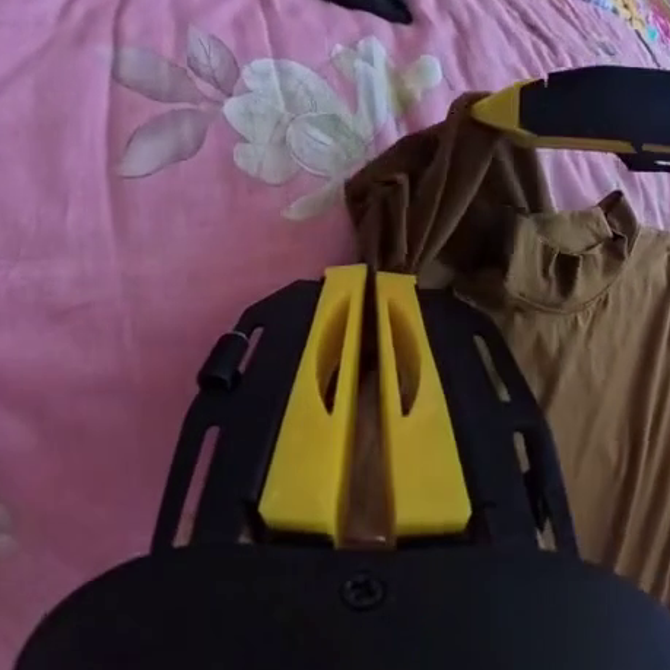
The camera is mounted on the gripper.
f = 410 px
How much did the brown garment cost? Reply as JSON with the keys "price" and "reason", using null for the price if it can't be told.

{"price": null, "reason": "The photo doesn't show what the garment cost."}

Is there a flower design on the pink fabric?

Yes, the pink fabric has a flower design on it.

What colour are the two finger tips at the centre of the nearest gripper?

The two finger tips are yellow.

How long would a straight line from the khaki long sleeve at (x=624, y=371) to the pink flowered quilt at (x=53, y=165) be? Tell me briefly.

Estimated: 17.3 inches.

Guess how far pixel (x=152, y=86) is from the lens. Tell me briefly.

Somewhere near 7.7 inches.

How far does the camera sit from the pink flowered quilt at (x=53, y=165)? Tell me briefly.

6.8 inches, roughly.

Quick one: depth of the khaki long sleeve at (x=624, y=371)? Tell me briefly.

About 12.1 inches.

